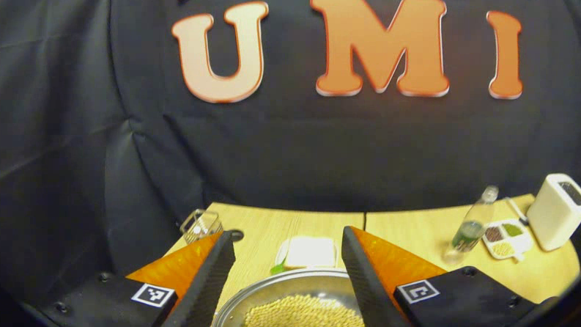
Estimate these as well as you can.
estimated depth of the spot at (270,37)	49 centimetres
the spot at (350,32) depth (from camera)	44 centimetres
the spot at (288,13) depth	44 centimetres
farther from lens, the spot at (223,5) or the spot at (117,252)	The spot at (117,252)
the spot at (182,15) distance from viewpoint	50 centimetres
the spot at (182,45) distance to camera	56 centimetres
